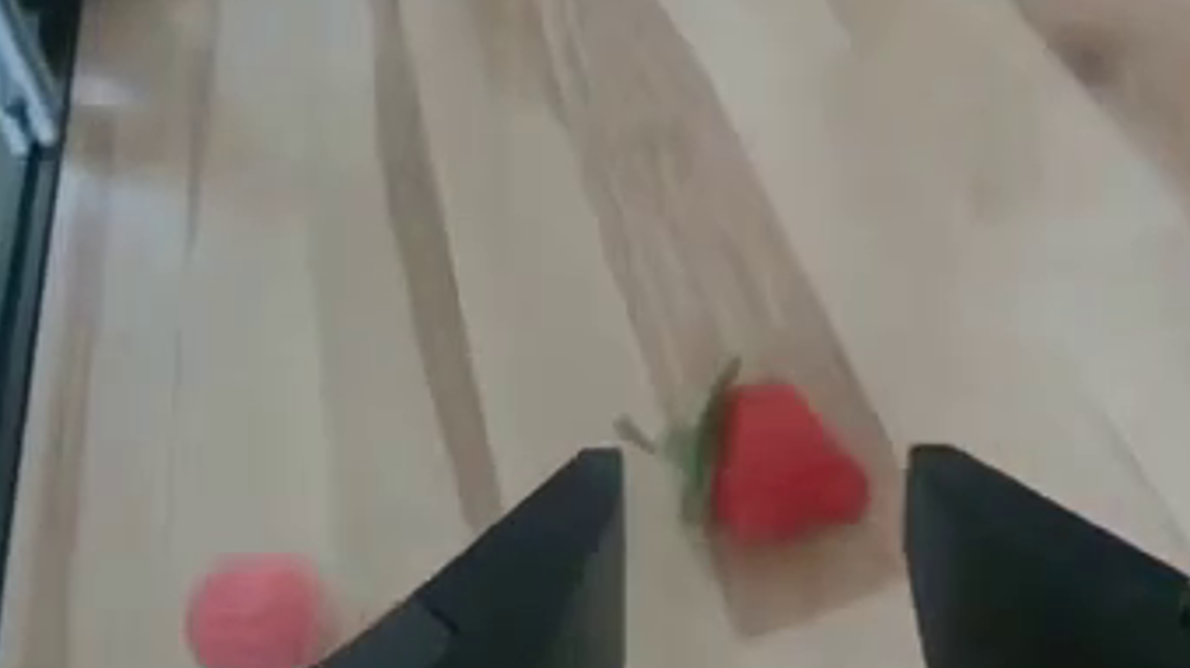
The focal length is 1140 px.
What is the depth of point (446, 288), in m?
0.327
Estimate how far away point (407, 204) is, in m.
0.355
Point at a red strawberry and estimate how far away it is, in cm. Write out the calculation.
Pixel: (789, 491)
Endpoints: (787, 386), (787, 536)
Size in the image = 536 - 386 = 150 px
True size ≈ 3.1 cm
Distance from the camera = focal length * true size / size in the image = 1140 * 3.1 / 150 = 23.6 cm
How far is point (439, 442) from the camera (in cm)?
29.3
